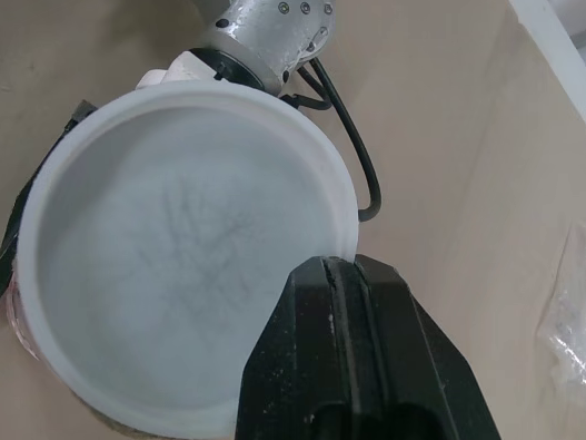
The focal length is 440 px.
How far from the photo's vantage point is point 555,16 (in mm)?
596

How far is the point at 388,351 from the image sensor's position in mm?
61

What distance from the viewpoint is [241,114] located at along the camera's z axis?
9.7cm

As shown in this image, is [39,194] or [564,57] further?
[564,57]

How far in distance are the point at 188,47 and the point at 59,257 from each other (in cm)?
19.8

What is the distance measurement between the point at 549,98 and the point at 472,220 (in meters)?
0.269

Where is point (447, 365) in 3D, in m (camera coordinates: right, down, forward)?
(0.022, 0.021, 0.062)

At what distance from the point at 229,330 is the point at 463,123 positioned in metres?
0.370

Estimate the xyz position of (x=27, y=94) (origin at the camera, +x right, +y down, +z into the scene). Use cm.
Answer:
(-12.3, -5.8, 20.3)

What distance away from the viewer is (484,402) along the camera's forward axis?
59mm

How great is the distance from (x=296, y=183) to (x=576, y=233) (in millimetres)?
522

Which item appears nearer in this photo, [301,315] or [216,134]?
[301,315]

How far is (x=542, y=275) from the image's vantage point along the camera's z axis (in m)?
0.450

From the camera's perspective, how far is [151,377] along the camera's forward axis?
96 millimetres

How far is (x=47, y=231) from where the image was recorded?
0.085 metres

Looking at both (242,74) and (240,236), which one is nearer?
(240,236)

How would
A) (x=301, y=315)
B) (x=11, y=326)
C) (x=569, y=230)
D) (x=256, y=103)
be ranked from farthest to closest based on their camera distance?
(x=569, y=230), (x=11, y=326), (x=256, y=103), (x=301, y=315)

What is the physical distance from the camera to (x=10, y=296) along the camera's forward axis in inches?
7.34

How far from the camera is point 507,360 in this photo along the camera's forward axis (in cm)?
39.0

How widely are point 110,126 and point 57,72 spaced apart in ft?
0.515

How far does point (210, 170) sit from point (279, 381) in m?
0.059

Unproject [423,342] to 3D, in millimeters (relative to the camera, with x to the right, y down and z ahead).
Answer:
(19, 18, 63)

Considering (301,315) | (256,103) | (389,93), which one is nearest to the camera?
(301,315)
